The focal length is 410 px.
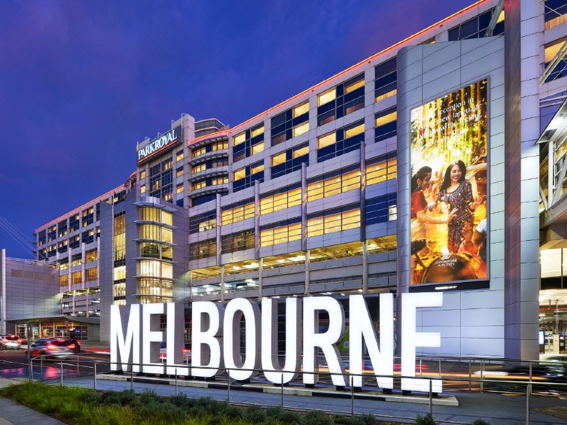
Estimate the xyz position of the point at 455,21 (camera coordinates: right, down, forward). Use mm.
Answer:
(19285, -21478, 46779)

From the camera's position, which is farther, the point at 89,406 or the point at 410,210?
the point at 410,210

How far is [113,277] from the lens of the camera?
77.6 m

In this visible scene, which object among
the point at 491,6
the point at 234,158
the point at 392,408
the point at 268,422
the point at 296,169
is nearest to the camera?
the point at 268,422

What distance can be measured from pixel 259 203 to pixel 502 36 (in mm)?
41415

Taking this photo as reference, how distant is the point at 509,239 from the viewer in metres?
26.9

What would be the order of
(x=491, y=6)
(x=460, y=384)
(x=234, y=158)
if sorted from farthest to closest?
(x=234, y=158), (x=491, y=6), (x=460, y=384)

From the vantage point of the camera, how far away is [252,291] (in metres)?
65.8

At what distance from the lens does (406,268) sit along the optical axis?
33.0 meters

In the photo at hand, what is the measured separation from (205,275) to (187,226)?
9889mm

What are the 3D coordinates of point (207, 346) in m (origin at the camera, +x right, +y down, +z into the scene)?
(-3.27, 5.76, 17.85)

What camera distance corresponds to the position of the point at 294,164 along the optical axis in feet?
203

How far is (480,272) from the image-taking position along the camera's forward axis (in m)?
28.5

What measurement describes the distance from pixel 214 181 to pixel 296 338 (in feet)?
210

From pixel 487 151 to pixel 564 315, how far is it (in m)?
18.5

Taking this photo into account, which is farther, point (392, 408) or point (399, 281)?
point (399, 281)

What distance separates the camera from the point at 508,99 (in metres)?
28.3

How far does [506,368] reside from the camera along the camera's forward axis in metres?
23.1

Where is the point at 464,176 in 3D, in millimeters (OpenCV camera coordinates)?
(13041, -2623, 29955)

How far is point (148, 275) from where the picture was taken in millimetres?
73336

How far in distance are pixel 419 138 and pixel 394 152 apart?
16.1 metres

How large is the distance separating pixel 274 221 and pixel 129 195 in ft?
110
